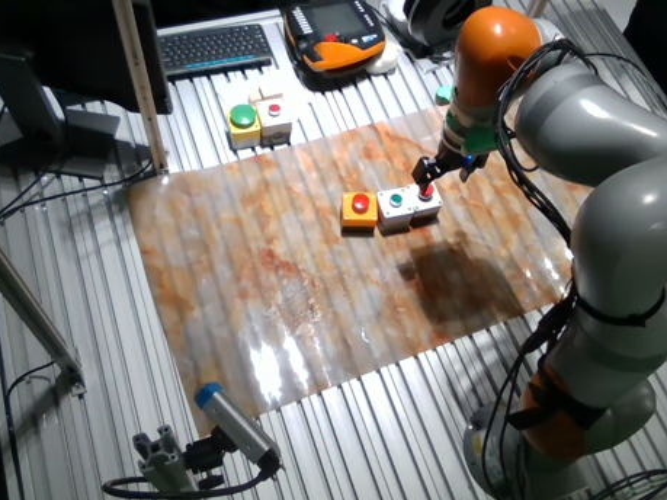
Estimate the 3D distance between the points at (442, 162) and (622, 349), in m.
0.53
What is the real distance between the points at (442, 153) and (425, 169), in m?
0.04
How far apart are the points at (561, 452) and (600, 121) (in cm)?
47.3
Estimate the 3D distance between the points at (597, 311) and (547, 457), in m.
0.28
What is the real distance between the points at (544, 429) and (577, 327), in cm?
16.8
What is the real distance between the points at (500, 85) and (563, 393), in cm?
46.1
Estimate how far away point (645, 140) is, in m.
0.79
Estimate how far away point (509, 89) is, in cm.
100.2
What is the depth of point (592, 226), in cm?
72.9
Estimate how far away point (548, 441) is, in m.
0.95
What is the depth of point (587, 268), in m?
0.76
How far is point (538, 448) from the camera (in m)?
0.97
